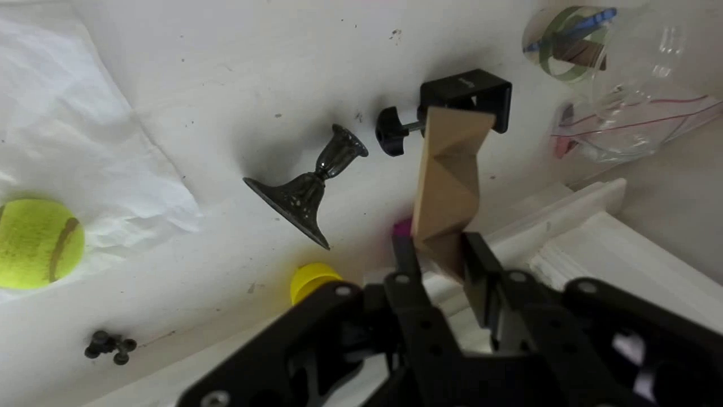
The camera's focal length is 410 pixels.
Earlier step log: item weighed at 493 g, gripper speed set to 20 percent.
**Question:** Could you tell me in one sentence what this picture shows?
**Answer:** A black gripper holds a tan, angular piece over a white surface scattered with small objects, including a tennis ball, a dark candle holder and a black clamp.

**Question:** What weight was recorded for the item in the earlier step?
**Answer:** 493 g

**Question:** From point (395, 281), how far is the dark metal candle holder at (305, 194), in cm? Return JSON.
**Answer:** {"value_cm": 23.7}

**Question:** Quick one: depth of the dark metal candle holder at (305, 194), in cm? Return JSON.
**Answer:** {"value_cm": 35.3}

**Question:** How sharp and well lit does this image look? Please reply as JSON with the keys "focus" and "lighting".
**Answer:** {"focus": "slightly soft", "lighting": "dim, with soft shadows"}

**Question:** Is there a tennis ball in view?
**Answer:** Yes, there is a tennis ball at the left edge.

**Question:** Out of the tan wooden block at (449, 181) and point (352, 82), which is closer in? Return JSON.
**Answer:** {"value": "tan wooden block at (449, 181)"}

